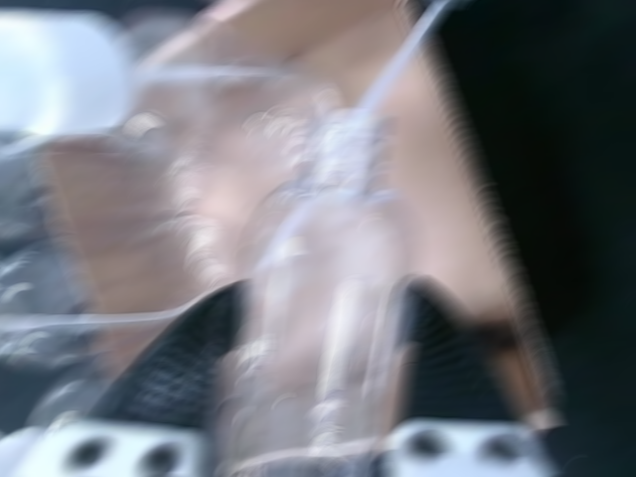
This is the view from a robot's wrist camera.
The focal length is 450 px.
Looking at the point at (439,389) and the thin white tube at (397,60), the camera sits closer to the point at (439,389).
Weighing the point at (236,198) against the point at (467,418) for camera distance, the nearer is the point at (467,418).
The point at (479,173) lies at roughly 0.173 meters from the camera.
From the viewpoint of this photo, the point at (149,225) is 0.220 meters away.
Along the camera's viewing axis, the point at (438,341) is 0.105 meters out.
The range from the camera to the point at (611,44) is 0.151 meters.
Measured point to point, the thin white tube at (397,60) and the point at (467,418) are 0.133 meters apart.
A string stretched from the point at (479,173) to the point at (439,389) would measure 0.105 meters.
